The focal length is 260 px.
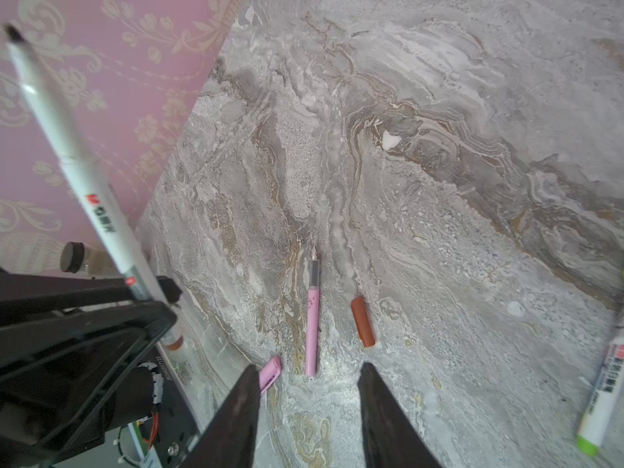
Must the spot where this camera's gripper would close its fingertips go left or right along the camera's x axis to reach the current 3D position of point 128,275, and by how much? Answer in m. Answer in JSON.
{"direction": "left", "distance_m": 0.074}

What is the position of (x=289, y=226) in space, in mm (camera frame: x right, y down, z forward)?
(-28, -9, 322)

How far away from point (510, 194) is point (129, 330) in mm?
273

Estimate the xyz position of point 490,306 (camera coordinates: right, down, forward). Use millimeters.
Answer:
(141, 53, 212)

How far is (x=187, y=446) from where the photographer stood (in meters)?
0.338

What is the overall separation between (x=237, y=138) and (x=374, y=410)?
0.396 metres

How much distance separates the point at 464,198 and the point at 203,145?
396mm

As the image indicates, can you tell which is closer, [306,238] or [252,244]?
[306,238]

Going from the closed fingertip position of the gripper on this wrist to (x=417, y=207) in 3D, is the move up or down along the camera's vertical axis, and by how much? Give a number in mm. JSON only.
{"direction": "up", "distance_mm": 73}

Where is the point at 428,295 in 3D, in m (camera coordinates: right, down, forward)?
(0.103, 0.050, 0.235)

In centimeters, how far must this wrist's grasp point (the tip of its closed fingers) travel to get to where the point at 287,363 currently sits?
21.5

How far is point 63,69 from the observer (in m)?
0.384

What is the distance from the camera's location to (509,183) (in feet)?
0.722

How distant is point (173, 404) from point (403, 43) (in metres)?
0.509

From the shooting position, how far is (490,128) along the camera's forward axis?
9.22 inches

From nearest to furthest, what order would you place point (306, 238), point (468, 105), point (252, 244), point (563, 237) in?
point (563, 237)
point (468, 105)
point (306, 238)
point (252, 244)

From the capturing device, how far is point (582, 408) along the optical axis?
0.180 metres

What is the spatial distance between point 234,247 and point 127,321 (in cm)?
25.3

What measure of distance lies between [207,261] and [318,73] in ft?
0.949

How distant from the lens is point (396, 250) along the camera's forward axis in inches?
10.07

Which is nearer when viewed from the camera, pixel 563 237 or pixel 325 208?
pixel 563 237

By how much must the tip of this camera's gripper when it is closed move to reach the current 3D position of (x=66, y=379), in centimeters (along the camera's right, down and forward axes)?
(-11.0, 1.3, 2.1)

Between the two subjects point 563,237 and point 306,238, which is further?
point 306,238

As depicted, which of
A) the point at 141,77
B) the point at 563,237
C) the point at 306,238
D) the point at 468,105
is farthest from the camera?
the point at 141,77

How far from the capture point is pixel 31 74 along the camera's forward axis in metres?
0.071

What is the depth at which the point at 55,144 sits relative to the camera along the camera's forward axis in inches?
3.09

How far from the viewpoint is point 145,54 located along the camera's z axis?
17.54 inches
